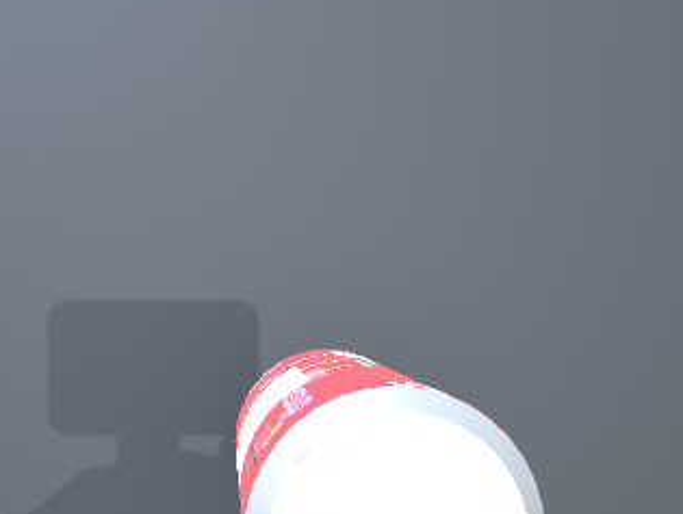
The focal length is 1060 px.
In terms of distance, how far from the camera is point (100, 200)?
1.011ft

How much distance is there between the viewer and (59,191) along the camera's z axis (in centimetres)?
30.7

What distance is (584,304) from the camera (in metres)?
0.323

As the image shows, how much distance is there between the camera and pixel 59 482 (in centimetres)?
30.4

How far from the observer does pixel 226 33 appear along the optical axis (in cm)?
31.4

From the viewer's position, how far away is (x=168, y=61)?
31.2 cm

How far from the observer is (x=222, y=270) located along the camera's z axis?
31.1 centimetres
